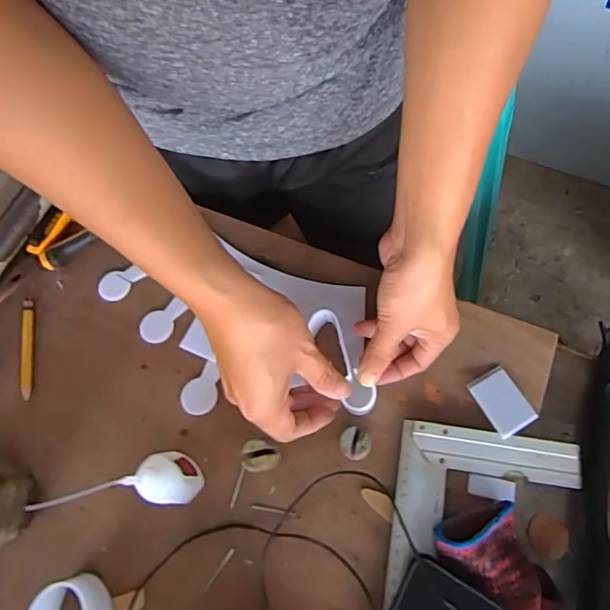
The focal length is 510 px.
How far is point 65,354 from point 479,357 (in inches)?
15.38

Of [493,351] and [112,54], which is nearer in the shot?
[112,54]

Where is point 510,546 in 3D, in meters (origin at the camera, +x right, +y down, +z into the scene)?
(0.167, 0.190, 0.423)

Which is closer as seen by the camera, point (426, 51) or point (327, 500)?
point (426, 51)

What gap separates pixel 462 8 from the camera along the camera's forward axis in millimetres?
281

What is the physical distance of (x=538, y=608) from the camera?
1.313 feet

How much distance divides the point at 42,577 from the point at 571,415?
18.48 inches

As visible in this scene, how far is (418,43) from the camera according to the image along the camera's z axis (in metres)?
0.319

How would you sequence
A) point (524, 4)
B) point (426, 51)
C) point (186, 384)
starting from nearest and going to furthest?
1. point (524, 4)
2. point (426, 51)
3. point (186, 384)

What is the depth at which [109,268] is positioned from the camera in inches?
21.48

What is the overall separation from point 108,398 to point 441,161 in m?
0.366

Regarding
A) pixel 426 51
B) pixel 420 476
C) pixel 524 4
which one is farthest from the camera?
pixel 420 476

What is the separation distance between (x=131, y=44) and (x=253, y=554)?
39.4 cm

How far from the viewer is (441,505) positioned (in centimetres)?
44.2

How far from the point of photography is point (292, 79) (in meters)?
0.360

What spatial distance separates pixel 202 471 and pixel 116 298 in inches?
7.33

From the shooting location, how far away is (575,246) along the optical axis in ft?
4.124

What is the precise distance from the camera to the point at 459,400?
0.468 m

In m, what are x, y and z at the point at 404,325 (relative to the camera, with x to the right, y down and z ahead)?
(0.082, 0.014, 0.409)

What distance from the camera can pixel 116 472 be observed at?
0.479 m

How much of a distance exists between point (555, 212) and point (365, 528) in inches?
45.16

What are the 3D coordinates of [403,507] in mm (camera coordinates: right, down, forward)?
(86, 163, 446)
